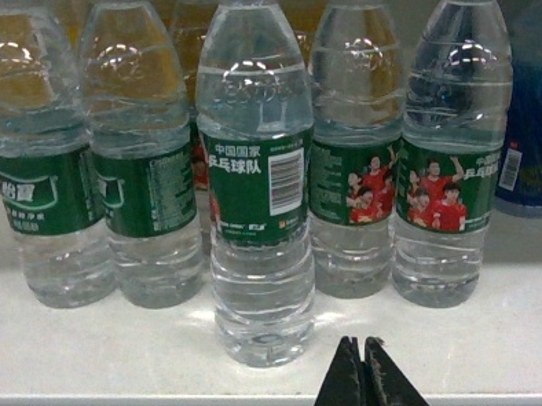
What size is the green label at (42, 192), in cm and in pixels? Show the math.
True size ≈ 5.7 cm
Endpoints: (2, 199), (95, 184)
Apparent size = √((95 − 2)² + (199 − 184)²) = 94 px
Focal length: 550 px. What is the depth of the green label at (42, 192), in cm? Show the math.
Depth = focal length × true size ÷ apparent size = 550 × 5.7 ÷ 94 = 33.4 cm
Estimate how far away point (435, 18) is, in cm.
31.3
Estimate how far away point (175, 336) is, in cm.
35.8
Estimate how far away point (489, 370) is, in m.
0.331
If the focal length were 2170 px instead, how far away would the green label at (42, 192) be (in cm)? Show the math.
Depth = focal length × true size ÷ apparent size = 2170 × 5.7 ÷ 94 = 131.6 cm
